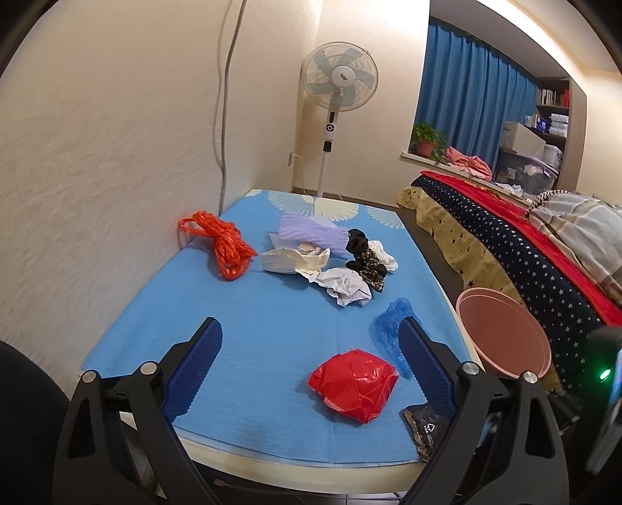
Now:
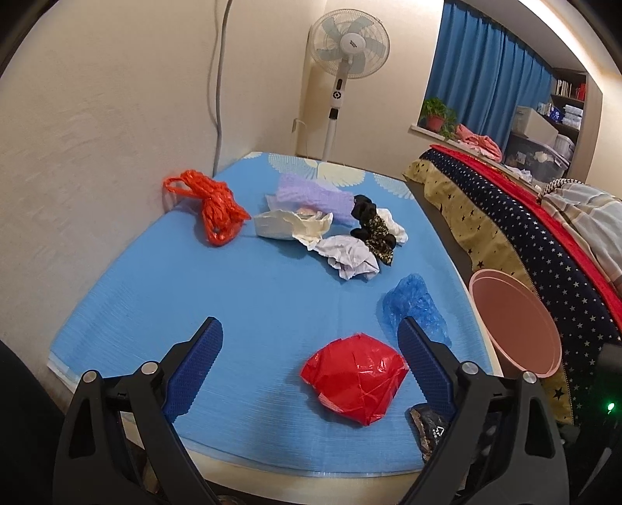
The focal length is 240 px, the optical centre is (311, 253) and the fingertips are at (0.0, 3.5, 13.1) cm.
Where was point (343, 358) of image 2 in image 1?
[342, 369]
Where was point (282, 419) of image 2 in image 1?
[293, 420]
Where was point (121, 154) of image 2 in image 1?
[142, 198]
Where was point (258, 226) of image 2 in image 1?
[265, 262]
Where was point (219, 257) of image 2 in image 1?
[230, 289]
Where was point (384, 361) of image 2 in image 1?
[377, 369]
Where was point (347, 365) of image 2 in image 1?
[346, 374]
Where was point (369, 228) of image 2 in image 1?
[362, 260]
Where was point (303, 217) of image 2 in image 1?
[303, 253]
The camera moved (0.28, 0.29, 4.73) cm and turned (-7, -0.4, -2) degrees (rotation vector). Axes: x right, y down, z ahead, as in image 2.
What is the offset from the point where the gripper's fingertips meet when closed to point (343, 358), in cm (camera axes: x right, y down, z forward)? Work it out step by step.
Match in image 1: (342, 369)
Lens distortion: too large to triangulate
Estimated depth ~ 17.1 cm
Right of the camera ~ 2.5 cm
Down from the camera ~ 8.1 cm
Offset = (right, down, depth) - fingertips = (2.5, 8.1, 17.1) - (0.0, 3.5, 13.1) = (2.5, 4.6, 4.0) cm
Would the fingertips close on that exact spot? no
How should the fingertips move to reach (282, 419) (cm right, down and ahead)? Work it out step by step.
Match in image 1: (293, 420)
Lens distortion: too large to triangulate
Estimated depth ~ 14.9 cm
Right of the camera ~ -2.1 cm
Down from the camera ~ 12.5 cm
Offset = (right, down, depth) - fingertips = (-2.1, 12.5, 14.9) - (0.0, 3.5, 13.1) = (-2.1, 9.0, 1.8) cm
Would the fingertips close on that exact spot? no
